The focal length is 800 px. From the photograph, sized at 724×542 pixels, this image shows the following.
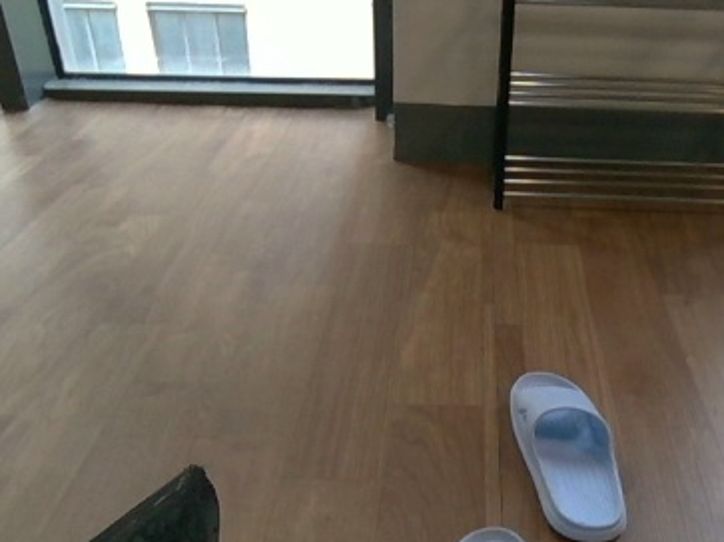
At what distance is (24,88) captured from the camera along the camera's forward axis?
202.7cm

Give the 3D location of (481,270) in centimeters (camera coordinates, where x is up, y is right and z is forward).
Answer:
(0.1, 18.6, 122.1)

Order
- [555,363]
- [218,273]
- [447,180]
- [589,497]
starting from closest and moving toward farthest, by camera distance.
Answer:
1. [589,497]
2. [555,363]
3. [218,273]
4. [447,180]

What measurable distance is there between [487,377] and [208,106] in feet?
4.372

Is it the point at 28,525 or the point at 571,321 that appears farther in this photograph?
the point at 571,321

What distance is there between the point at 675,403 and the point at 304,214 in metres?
0.760

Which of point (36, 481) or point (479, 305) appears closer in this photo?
point (36, 481)

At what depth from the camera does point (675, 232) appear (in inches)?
52.21

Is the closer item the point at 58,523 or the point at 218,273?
the point at 58,523

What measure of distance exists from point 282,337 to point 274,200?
48.3 cm

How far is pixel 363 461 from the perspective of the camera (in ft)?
2.764

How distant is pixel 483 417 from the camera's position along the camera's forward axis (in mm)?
892

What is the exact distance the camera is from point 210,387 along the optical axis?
97.9 cm

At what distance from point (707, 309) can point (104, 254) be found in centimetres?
93.4

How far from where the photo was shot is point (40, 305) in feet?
3.893

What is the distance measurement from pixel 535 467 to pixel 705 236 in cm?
69.7

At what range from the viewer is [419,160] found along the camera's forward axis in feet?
5.426

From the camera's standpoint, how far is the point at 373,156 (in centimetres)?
170.3

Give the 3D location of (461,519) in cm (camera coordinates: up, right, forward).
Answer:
(-24.2, 9.7, 75.7)

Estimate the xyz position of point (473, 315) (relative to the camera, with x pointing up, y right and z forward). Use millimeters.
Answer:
(-63, 157, 1103)

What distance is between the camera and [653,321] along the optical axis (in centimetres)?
106.8

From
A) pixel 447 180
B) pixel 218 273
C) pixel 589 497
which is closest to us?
pixel 589 497

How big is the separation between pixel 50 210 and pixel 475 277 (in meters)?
0.786
